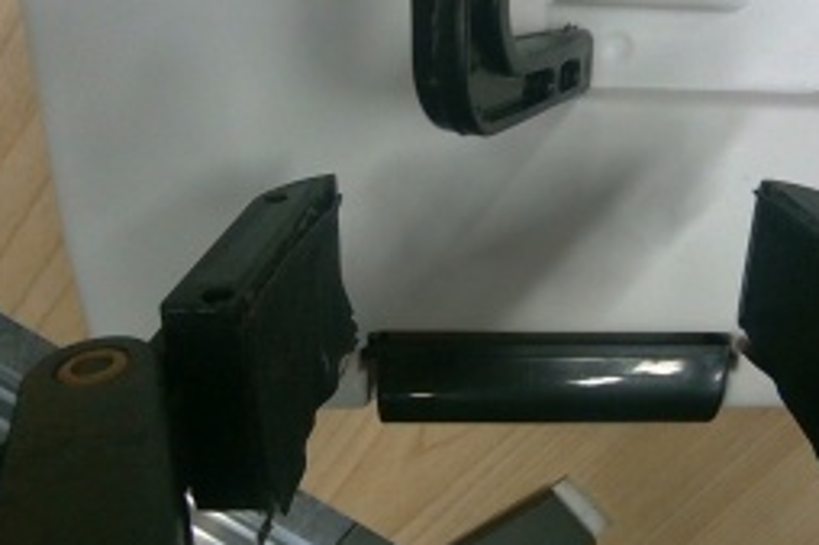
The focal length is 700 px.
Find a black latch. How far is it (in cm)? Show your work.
Position in the image: (549, 378)
Opposite edges: (369, 377), (727, 377)
Size in pixels = 727 - 369 = 358 px
Actual size ≈ 6.7 cm
Depth = focal length × actual size / size in pixels = 700 × 6.7 / 358 = 13.1 cm
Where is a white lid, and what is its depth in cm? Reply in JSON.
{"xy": [282, 14], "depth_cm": 11.0}
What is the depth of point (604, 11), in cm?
11.5
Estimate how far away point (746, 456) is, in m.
0.174
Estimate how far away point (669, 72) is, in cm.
11.9
